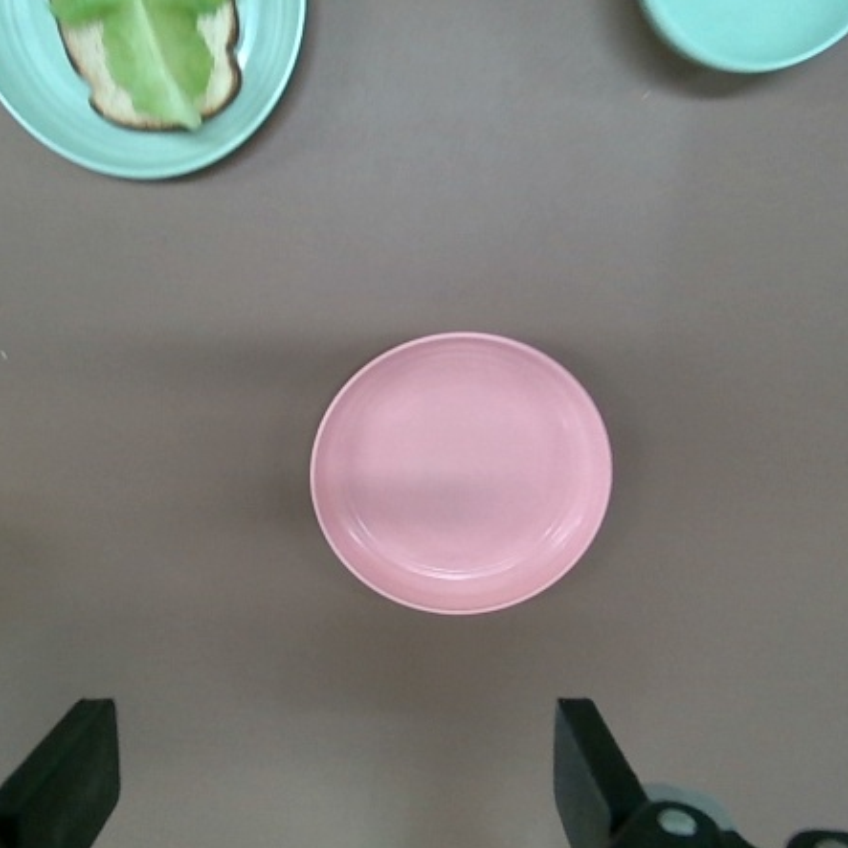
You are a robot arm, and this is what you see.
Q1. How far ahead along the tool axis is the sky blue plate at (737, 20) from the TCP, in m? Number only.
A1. 0.277

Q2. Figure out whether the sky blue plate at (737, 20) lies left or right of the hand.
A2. right

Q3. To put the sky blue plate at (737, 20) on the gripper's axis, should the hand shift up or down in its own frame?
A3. up

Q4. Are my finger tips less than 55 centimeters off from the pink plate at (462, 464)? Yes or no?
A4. yes

